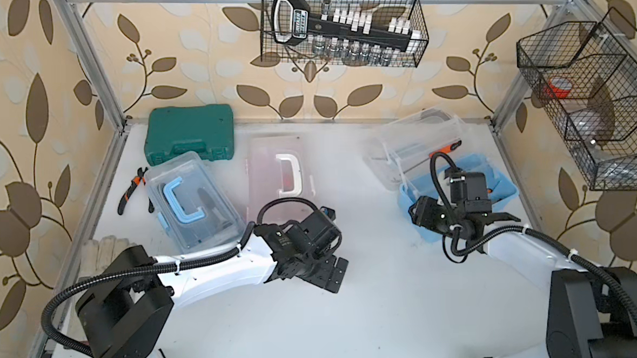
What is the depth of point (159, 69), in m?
1.129
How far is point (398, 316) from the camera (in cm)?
85.7
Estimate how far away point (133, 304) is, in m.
0.494
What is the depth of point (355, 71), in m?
1.124
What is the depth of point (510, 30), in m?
1.025
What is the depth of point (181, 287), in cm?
46.9
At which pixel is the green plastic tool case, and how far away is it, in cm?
(206, 130), 117.7 cm
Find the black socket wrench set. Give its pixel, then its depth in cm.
(338, 34), 86.1 cm
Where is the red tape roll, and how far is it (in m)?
(557, 87), 0.819 m
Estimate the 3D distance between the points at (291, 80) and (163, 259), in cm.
76.4
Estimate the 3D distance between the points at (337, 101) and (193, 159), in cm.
48.0
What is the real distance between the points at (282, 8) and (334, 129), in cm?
46.1
